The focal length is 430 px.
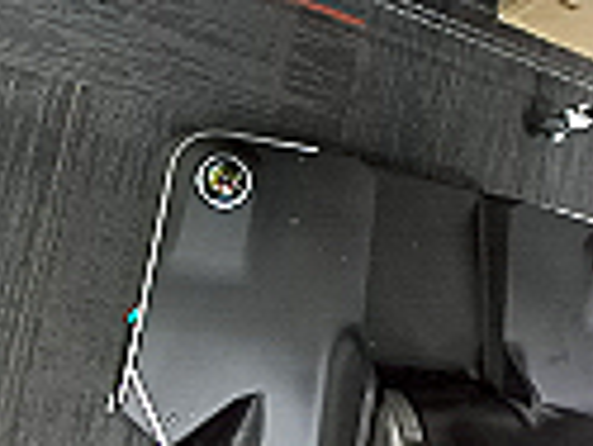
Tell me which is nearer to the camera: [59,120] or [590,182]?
[59,120]

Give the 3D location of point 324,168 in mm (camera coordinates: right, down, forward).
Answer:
(33, -61, 481)

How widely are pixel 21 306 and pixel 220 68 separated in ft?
1.547

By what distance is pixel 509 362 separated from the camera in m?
0.501

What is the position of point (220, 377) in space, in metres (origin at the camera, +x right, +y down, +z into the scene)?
(-0.074, 0.151, 0.415)

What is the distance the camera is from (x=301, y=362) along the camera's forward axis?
439 millimetres

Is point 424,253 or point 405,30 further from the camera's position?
point 405,30

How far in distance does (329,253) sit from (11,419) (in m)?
0.532

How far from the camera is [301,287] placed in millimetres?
452

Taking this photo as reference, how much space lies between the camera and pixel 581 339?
1.789 ft

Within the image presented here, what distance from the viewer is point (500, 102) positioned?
34.12 inches

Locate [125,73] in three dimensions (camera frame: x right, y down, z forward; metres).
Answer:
(-0.263, -0.231, 0.676)

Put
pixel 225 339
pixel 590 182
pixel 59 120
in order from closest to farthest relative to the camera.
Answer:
1. pixel 225 339
2. pixel 59 120
3. pixel 590 182

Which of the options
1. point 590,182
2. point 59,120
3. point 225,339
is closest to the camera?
point 225,339

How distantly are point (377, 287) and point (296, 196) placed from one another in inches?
5.96

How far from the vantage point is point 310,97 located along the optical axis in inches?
29.81

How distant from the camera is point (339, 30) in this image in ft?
2.541

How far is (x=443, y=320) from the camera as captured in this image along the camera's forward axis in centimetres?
52.6

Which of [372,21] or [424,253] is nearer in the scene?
[424,253]

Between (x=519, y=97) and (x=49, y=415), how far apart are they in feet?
3.371

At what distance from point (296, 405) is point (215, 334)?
11.1cm

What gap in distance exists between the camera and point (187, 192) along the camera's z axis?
16.90 inches

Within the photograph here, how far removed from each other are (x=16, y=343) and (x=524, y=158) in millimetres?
972
